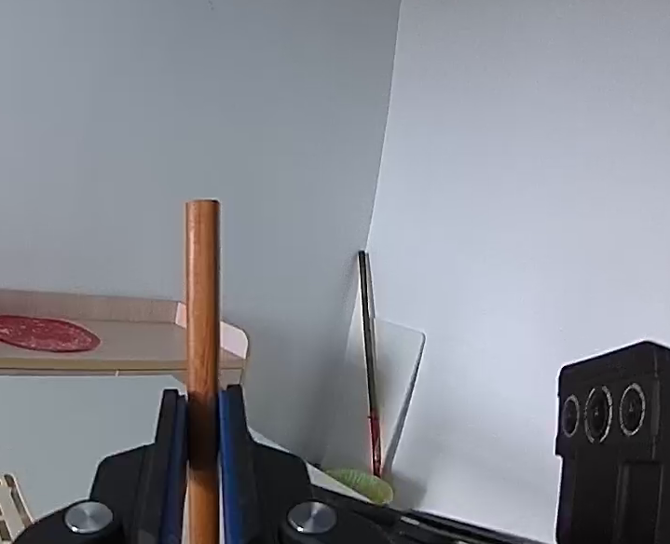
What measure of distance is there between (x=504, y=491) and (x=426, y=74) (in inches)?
64.56

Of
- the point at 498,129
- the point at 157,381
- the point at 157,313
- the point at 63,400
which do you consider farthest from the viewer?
the point at 498,129

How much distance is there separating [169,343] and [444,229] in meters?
1.160

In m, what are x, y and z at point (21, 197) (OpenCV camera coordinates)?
(-0.849, -0.211, 1.393)

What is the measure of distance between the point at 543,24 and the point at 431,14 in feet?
1.777

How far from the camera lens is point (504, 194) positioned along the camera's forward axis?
202.7 centimetres

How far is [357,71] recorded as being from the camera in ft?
7.348

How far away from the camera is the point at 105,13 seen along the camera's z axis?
4.813 ft

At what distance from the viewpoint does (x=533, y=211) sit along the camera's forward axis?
6.365 feet

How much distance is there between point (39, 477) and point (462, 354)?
1.708m

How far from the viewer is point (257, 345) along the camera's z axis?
2096 millimetres

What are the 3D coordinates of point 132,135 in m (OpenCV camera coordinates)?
(-0.594, -0.414, 1.606)

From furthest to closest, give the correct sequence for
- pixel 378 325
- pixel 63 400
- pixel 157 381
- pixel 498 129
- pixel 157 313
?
pixel 378 325 → pixel 498 129 → pixel 157 313 → pixel 157 381 → pixel 63 400

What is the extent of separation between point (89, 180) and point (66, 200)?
9.3cm

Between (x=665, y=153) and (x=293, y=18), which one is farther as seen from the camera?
(x=293, y=18)

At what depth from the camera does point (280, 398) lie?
7.316ft

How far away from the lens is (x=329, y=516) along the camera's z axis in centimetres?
8.2

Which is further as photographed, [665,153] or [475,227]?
[475,227]

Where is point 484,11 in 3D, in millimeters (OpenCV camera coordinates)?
(642, -1024, 2091)

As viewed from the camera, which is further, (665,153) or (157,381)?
(665,153)

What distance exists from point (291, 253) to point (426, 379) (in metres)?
0.710

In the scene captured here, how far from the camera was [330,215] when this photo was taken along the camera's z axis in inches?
88.35

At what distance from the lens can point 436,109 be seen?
7.342 feet
